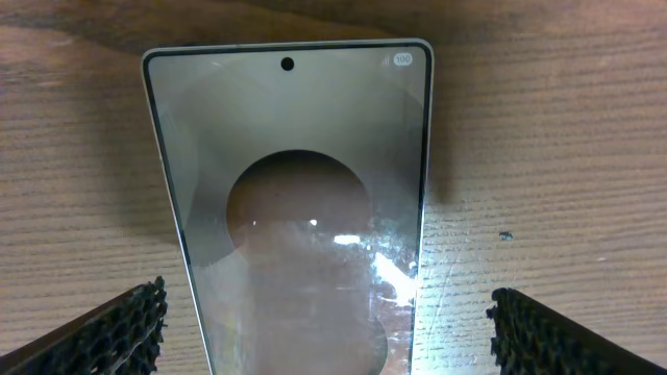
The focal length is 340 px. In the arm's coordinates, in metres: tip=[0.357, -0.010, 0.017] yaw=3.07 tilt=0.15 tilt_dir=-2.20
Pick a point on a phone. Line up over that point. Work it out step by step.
Phone: at (293, 120)
Spot straight below the gripper: (328, 270)
Error right in the image: about -0.010 m
Error up in the image: about 0.049 m
Image right, in the arm's axes = (cos(yaw), sin(yaw)) = (cos(3.07), sin(3.07)) = (-0.997, 0.072)
Image up, in the arm's axes = (-sin(yaw), cos(yaw)) = (-0.072, -0.997)
Move = error right * image right + error up * image up = -0.010 * (-0.997, 0.072) + 0.049 * (-0.072, -0.997) = (0.006, -0.050) m
Target = tip + move = (0.357, -0.010) + (0.006, -0.050) = (0.363, -0.060) m
Distance to move = sqrt(0.006^2 + (-0.050)^2) = 0.050 m
Lined up before moving (within 0.02 m)? 0.050 >= 0.02, so no
